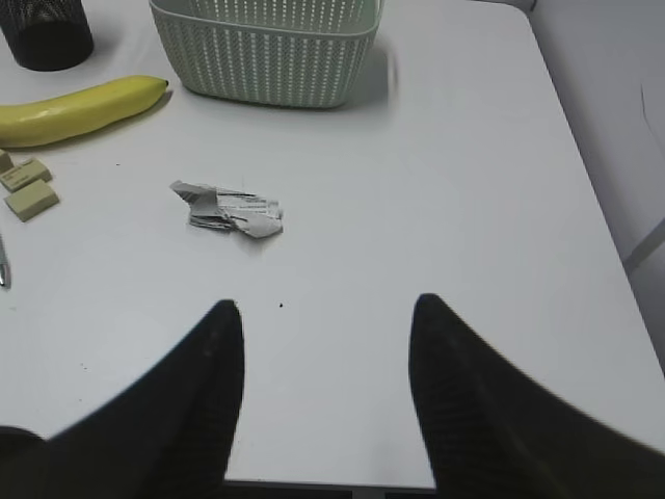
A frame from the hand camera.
In the real scene, the point at (177, 353) and the point at (273, 477) are separated by 0.25 m, point to point.
The camera is separated from the point at (142, 389) by 0.08 m.
As the crow flies, the point at (37, 135) to the point at (142, 389) is 0.42 m.
The z-distance from the camera to the point at (273, 477) is 0.31 m.
